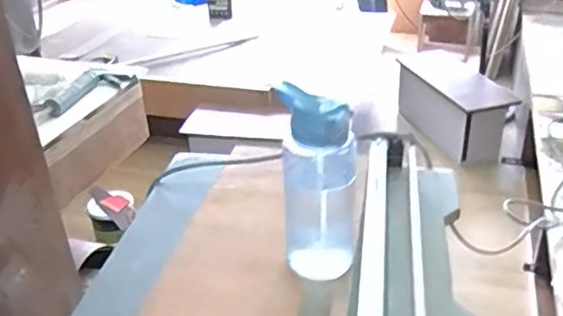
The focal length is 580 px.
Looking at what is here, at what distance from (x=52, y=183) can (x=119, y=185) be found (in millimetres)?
1004

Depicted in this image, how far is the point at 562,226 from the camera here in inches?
65.72

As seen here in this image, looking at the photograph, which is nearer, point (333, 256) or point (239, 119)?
point (333, 256)

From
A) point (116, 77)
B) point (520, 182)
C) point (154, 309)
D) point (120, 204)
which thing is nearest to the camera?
point (154, 309)

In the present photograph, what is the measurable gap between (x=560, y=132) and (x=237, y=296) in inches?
62.95

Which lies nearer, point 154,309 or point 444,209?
point 154,309

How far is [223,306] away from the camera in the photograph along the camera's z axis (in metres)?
0.87

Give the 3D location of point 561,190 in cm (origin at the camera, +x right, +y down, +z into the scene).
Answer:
(88.3, 10.1, 179.6)

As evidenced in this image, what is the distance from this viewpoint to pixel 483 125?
2509 mm

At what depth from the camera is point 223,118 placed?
8.016ft

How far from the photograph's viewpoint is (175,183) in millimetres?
1145

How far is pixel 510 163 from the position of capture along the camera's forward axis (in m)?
2.55

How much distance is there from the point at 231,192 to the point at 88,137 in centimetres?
68.1

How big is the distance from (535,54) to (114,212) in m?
1.99

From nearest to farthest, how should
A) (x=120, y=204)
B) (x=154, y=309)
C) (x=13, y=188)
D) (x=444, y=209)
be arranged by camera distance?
(x=154, y=309)
(x=444, y=209)
(x=13, y=188)
(x=120, y=204)

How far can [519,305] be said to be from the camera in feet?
6.30

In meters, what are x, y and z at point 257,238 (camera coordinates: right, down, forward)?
(-0.038, 0.130, 0.937)

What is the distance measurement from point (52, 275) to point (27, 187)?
0.25 meters

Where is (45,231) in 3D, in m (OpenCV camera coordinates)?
(-0.592, 0.185, 1.476)

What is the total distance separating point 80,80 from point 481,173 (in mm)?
1771

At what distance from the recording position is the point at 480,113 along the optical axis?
246.6 centimetres

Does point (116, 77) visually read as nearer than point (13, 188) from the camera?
No

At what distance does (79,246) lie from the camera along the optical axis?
1671 mm
